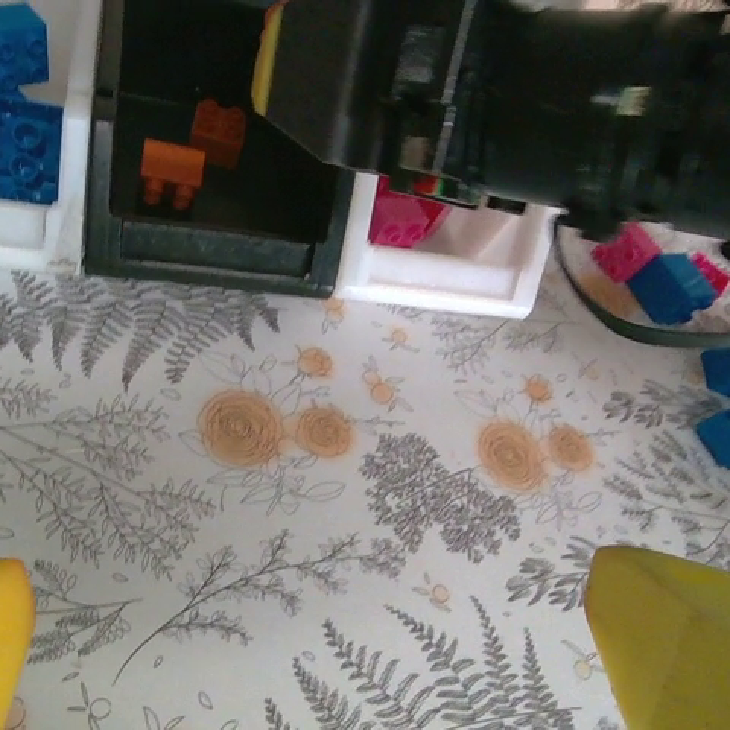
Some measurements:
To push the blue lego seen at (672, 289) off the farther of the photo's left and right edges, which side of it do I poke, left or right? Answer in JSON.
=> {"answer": "right"}
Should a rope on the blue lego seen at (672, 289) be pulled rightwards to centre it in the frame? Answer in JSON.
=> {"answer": "no"}
